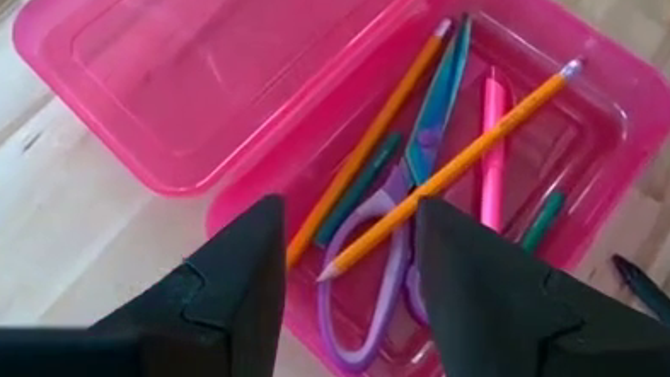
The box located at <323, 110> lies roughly 20.1 cm from the fingertips.
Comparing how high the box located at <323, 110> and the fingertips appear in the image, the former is higher.
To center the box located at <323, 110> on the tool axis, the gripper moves 0.3 cm left and 4.0 cm down.
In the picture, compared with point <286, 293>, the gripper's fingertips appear higher.
